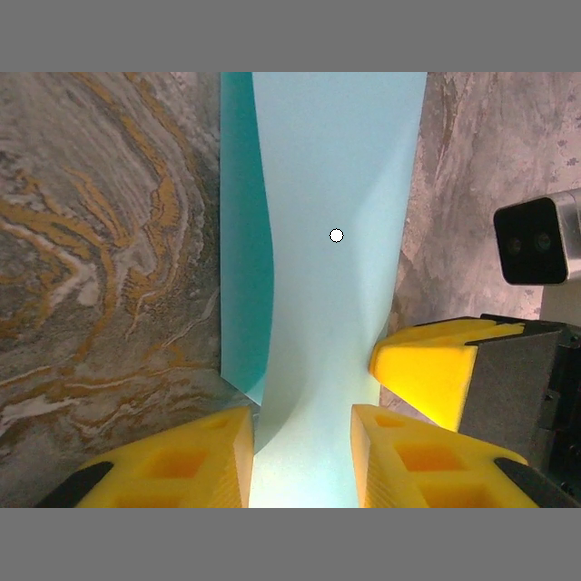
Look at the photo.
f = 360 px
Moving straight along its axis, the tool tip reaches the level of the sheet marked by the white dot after 48mm.
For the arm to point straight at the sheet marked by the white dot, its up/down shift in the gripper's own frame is 36mm up.
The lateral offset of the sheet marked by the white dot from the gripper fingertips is 12mm right.
